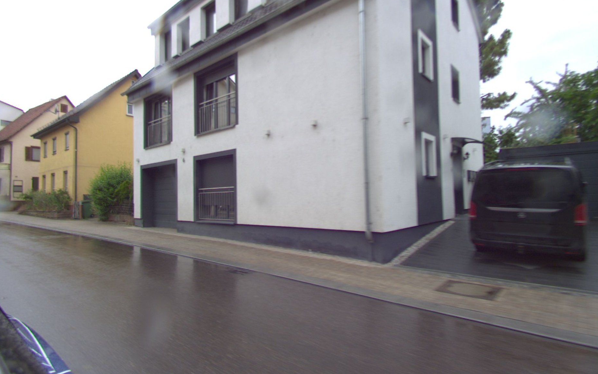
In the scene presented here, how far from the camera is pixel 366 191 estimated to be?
6.86m

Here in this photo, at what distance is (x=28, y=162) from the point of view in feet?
91.2

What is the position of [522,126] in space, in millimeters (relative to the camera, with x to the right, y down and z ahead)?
(13083, -3428, 19115)

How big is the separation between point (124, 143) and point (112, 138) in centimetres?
83

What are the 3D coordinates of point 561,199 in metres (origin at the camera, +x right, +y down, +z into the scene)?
(4.49, 0.20, 5.60)

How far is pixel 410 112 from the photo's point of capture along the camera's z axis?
7.86 m

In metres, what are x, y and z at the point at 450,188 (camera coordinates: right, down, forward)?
(4.73, 0.05, 10.13)

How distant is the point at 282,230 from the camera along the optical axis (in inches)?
331

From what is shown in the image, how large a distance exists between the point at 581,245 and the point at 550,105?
49.2 feet

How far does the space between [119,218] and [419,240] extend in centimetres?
1371

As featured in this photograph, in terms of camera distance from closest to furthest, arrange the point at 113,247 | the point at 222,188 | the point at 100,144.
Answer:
the point at 222,188 < the point at 113,247 < the point at 100,144

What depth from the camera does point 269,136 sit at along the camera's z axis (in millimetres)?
8717

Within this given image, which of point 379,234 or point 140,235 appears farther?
point 140,235

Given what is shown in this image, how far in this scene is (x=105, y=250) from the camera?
15.7m

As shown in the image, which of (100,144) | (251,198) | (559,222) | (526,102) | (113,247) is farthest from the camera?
(100,144)

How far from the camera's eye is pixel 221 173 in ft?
34.3

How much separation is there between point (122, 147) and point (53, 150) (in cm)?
518

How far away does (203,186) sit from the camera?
36.2 ft

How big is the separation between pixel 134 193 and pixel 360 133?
12.0m

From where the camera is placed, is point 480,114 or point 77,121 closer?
point 480,114

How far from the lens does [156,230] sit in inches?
510

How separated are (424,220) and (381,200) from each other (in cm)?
226

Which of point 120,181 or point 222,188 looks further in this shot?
point 120,181
